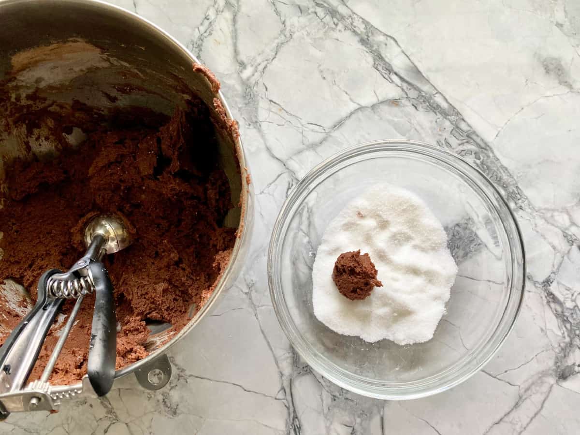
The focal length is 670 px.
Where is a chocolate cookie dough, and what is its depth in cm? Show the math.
Pixel: (355, 275)
Endpoints: (344, 252), (366, 296)
Apparent size = √((366 − 344)² + (296 − 252)²) = 49 px
Physical size ≈ 3.4 cm
Distance from the camera = focal length × physical size / apparent size = 670 × 3.4 / 49 = 46.5 cm
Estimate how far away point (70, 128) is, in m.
0.494
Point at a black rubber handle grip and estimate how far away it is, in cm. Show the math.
Pixel: (102, 332)
Endpoints: (101, 263), (102, 395)
Apparent size = √((102 − 101)² + (395 − 263)²) = 132 px
Physical size ≈ 7.9 cm
Distance from the camera = focal length × physical size / apparent size = 670 × 7.9 / 132 = 40.1 cm
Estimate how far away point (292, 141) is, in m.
0.507
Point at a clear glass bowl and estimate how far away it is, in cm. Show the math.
Pixel: (468, 246)
Endpoints: (318, 165), (480, 366)
Apparent size = √((480 − 318)² + (366 − 165)²) = 258 px
Physical size ≈ 19.2 cm
Distance from the camera = focal length × physical size / apparent size = 670 × 19.2 / 258 = 49.9 cm
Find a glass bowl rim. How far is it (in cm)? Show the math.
Pixel: (437, 378)
Endpoints: (383, 397), (415, 141)
Apparent size = √((415 − 383)² + (397 − 141)²) = 258 px
Physical size ≈ 18.7 cm
Distance from the camera = focal length × physical size / apparent size = 670 × 18.7 / 258 = 48.6 cm
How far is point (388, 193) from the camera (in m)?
0.493
